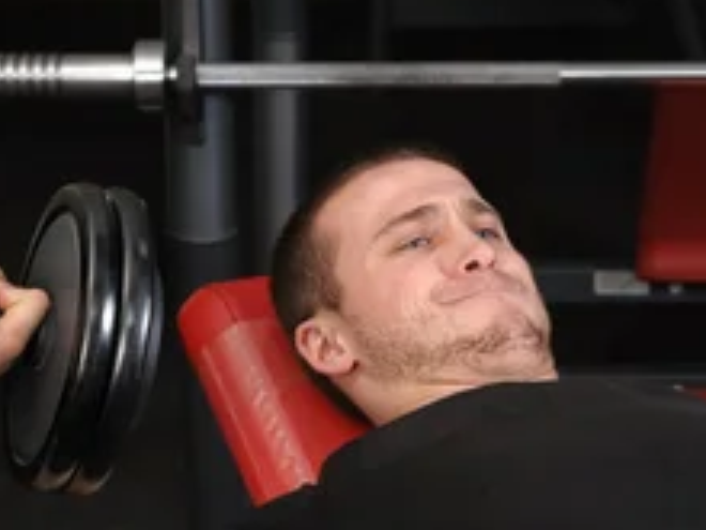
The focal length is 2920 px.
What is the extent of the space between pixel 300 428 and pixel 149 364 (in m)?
0.42

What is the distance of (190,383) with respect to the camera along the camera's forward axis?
2677mm

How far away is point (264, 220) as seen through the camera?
295 centimetres

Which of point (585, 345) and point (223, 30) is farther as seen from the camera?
point (585, 345)

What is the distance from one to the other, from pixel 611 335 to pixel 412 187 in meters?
2.27

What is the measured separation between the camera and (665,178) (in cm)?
316

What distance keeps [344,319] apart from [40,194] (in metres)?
3.09

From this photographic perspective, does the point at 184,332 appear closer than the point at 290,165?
Yes

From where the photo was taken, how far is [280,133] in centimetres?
297

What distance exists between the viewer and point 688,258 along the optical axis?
3.01 metres

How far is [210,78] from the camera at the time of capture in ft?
7.87

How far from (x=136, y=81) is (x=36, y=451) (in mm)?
745

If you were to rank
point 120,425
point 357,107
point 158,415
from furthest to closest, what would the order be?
point 357,107 > point 158,415 > point 120,425

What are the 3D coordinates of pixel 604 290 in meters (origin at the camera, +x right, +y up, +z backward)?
(0.26, -0.03, -3.03)

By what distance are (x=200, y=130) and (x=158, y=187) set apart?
8.34ft

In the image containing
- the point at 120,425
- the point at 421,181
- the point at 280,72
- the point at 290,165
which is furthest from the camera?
the point at 290,165

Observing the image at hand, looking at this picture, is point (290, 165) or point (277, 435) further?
point (290, 165)

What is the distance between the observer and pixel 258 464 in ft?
6.73

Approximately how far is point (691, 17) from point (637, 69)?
4.71 ft

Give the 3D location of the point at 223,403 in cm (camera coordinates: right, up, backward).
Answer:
(-9, -10, -212)

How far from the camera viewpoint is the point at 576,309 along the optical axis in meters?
4.28

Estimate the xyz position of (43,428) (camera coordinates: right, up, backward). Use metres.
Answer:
(-0.18, -0.09, -1.66)

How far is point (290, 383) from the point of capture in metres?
2.09
